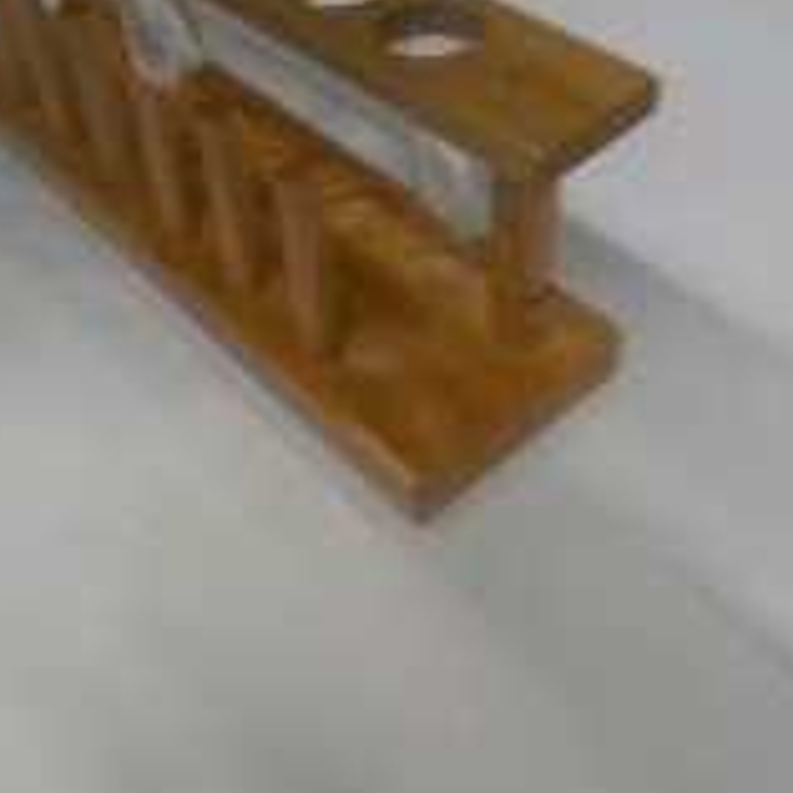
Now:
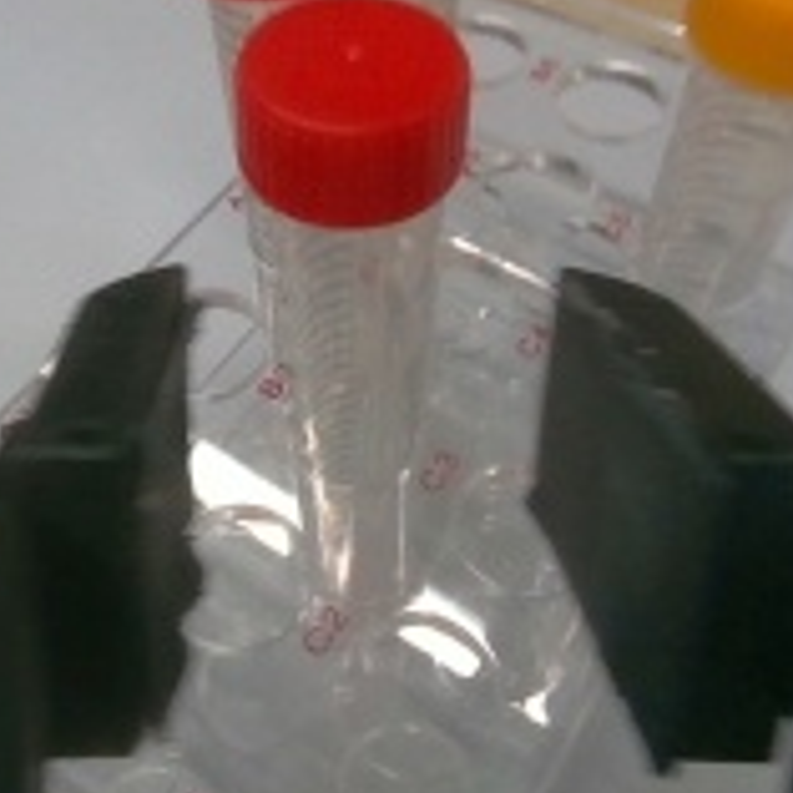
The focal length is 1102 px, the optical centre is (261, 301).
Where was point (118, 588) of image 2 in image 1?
on the gripper
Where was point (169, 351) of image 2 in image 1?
on the gripper
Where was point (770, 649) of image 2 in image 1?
on the gripper
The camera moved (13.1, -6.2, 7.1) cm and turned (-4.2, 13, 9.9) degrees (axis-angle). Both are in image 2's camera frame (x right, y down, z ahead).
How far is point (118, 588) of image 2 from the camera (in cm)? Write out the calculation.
Same point in image 1: it moves with the camera, so can't triangulate
Depth by eye ≈ 7.5 cm
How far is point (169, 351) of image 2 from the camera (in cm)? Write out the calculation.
Same point in image 1: it moves with the camera, so can't triangulate
Depth by eye ≈ 8.9 cm
